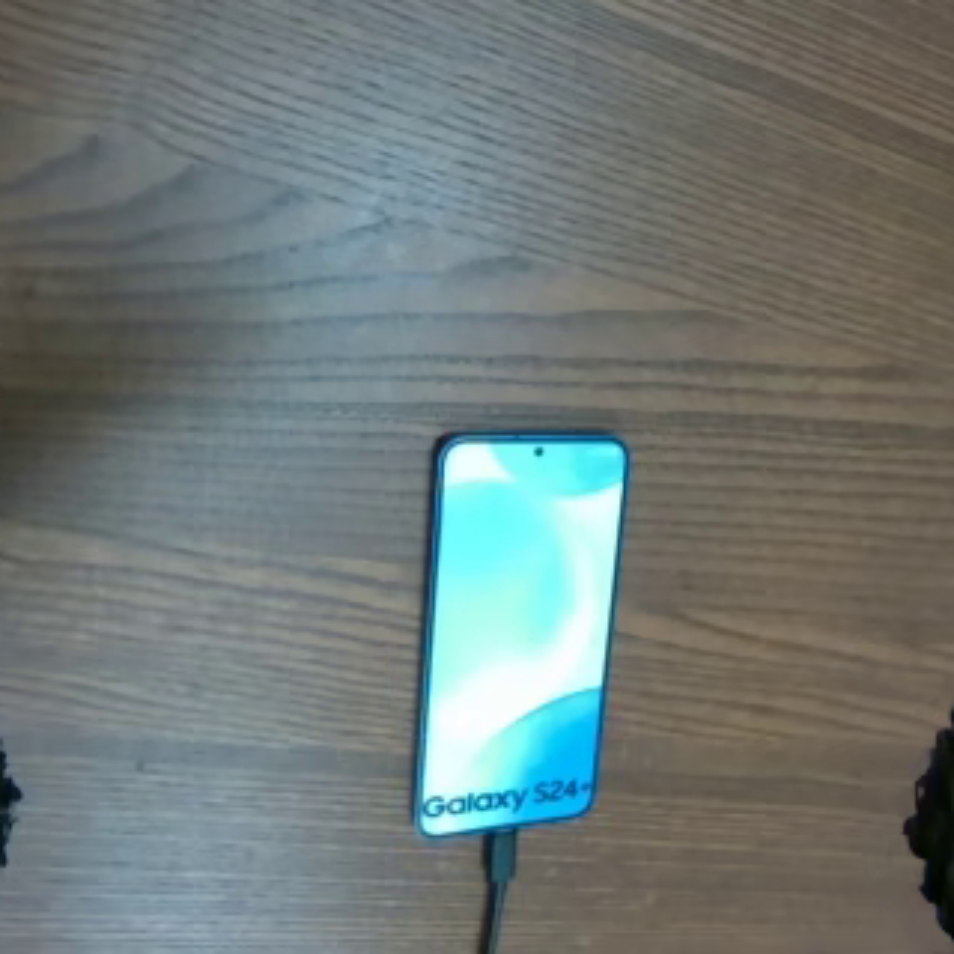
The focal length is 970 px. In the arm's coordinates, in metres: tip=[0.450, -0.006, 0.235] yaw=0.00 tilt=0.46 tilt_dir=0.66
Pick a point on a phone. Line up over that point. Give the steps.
Phone: pixel (529, 487)
Spot straight below the gripper: (210, 394)
Gap right in the picture ≈ 0.110 m
Gap up in the picture ≈ -0.038 m
Picture right, in the arm's axes = (cos(yaw), sin(yaw)) = (cos(0.00), sin(0.00)) = (1.000, 0.000)
Picture up, in the arm's axes = (-sin(yaw), cos(yaw)) = (0.000, 1.000)
Move = gap right * picture right + gap up * picture up = 0.110 * (1.000, 0.000) + (-0.038) * (0.000, 1.000) = (0.110, -0.038) m
Target = tip + move = (0.450, -0.006) + (0.110, -0.038) = (0.560, -0.044) m
Distance to move = sqrt(0.110^2 + (-0.038)^2) = 0.116 m
Lined up before the move (within 0.02 m)? 0.116 >= 0.02, so no
